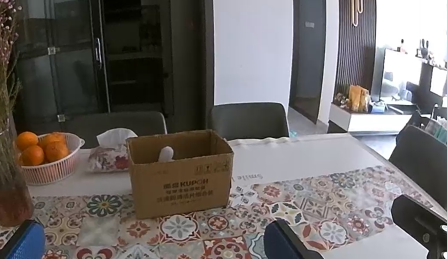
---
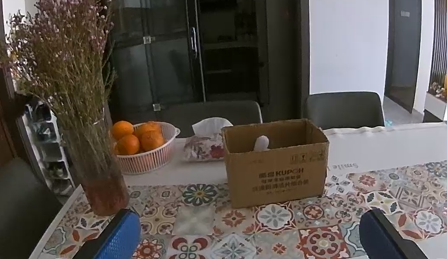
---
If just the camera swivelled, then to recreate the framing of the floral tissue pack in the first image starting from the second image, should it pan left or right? right
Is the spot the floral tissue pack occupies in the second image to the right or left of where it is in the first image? right
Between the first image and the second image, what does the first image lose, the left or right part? left
